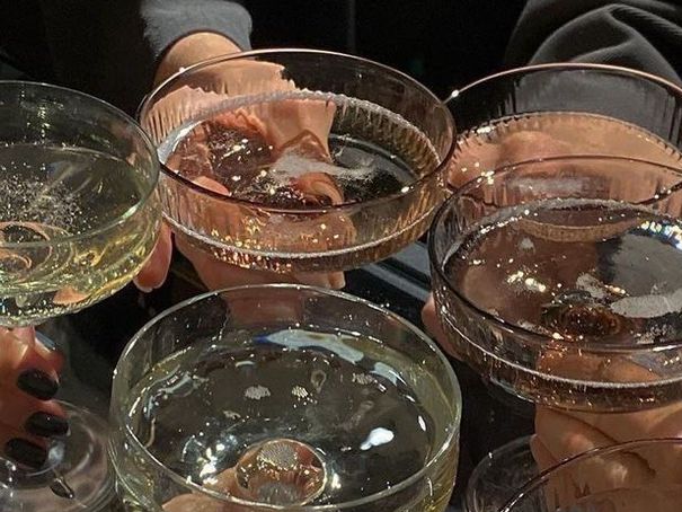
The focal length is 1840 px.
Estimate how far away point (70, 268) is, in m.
0.560
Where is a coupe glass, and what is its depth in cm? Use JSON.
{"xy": [599, 284], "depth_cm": 59.6}
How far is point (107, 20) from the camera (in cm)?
81.4
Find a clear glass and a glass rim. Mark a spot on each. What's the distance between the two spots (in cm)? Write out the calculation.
Clear glass: at (283, 438), depth ≈ 56.1 cm
Glass rim: at (295, 506), depth ≈ 48.2 cm
Difference across the image ≈ 1.6 cm
Depth difference = 56.1 - 48.2 = 7.9 cm
Straight-line distance = √(difference across the image² + depth difference²) = √(1.6² + 7.9²) = 8.1 cm
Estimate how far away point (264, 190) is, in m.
0.625
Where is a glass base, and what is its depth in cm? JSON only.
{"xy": [498, 480], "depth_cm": 63.5}
